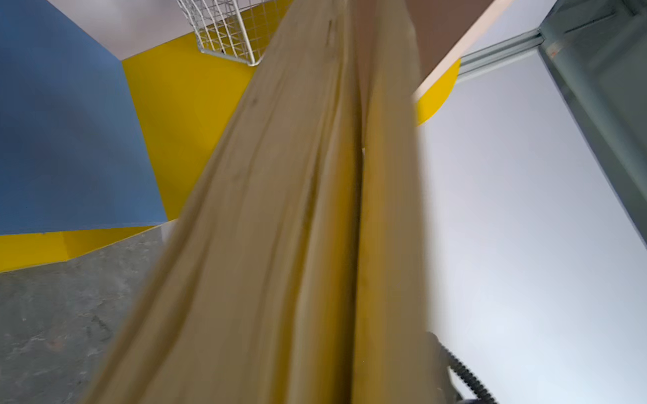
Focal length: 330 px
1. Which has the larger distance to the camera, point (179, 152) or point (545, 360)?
point (545, 360)
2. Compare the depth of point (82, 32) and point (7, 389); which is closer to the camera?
point (7, 389)
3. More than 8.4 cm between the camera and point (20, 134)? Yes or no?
Yes.
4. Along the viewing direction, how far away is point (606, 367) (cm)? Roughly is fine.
72
